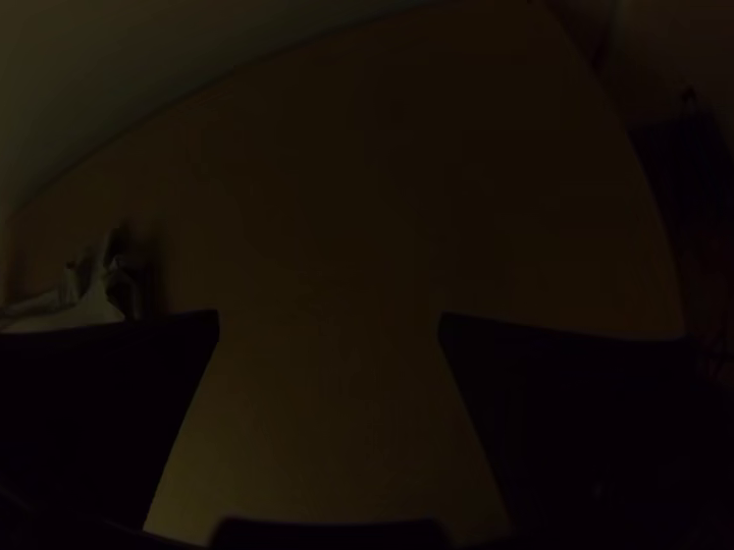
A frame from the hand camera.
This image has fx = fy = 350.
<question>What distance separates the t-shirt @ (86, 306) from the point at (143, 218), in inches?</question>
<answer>6.4</answer>
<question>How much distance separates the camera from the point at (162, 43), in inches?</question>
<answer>12.4</answer>
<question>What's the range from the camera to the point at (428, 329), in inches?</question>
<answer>12.0</answer>
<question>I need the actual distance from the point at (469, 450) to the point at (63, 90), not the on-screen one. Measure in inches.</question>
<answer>26.4</answer>
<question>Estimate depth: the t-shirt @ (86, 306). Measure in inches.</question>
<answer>14.9</answer>
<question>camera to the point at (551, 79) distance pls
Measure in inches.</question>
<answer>11.8</answer>
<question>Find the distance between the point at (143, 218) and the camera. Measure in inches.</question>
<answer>15.2</answer>
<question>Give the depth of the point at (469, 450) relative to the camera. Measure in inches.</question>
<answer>11.2</answer>
